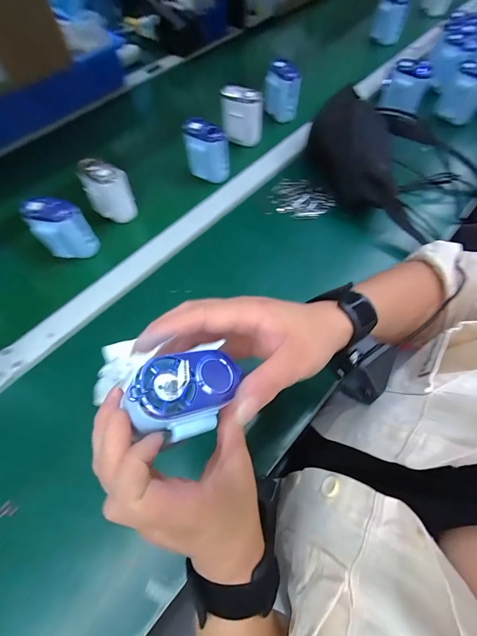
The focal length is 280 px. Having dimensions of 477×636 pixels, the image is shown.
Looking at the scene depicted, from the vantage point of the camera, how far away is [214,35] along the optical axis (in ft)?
2.462

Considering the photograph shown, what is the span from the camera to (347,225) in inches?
18.23

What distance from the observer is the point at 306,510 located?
0.223 meters

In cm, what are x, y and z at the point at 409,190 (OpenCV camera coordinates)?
(29.1, -21.8, 48.5)

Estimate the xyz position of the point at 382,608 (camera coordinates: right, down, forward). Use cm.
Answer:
(7.8, 15.7, 15.3)

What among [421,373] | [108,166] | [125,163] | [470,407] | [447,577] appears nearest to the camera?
[447,577]

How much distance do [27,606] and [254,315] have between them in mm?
472

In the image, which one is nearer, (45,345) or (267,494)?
(267,494)

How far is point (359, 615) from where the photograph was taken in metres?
0.158

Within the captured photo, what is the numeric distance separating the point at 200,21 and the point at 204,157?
1.726 ft

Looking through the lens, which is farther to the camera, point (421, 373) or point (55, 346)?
point (55, 346)

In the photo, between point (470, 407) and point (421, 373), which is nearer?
point (470, 407)

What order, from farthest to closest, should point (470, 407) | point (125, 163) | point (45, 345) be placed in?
point (125, 163), point (45, 345), point (470, 407)

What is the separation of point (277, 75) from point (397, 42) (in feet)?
1.755

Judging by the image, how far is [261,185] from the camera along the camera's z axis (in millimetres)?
504

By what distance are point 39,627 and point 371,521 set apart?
43.8 cm

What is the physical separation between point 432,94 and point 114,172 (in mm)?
616

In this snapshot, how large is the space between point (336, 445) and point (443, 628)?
136mm

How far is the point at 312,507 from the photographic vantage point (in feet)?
0.719

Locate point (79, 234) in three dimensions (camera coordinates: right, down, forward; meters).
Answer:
(-0.229, -0.120, 0.410)

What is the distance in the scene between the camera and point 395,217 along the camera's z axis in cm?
43.5

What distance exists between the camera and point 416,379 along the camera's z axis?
0.229 metres

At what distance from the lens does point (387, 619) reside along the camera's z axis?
0.492 ft
